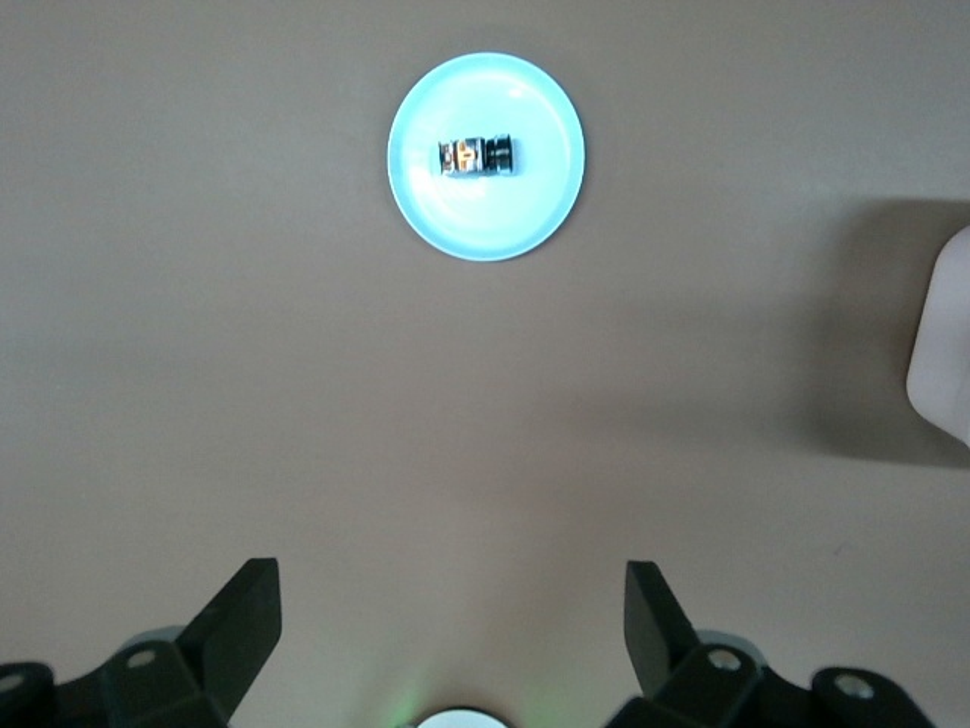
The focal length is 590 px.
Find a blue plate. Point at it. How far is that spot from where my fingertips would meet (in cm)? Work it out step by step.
Where the fingertips would meet: at (453, 592), depth ≈ 16.4 cm
Blue plate: at (479, 94), depth ≈ 54.5 cm
Forward = object depth - fingertip depth = 54.5 - 16.4 = 38.1 cm
Right of the fingertips ≈ 0.1 cm
Down from the fingertips ≈ -31.9 cm
Total distance = √(forward² + right² + down²) = √(38.1² + 0.1² + (-31.9)²) = 49.7 cm
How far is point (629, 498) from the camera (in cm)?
63.2
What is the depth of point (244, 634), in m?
0.129
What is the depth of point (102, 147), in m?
0.596
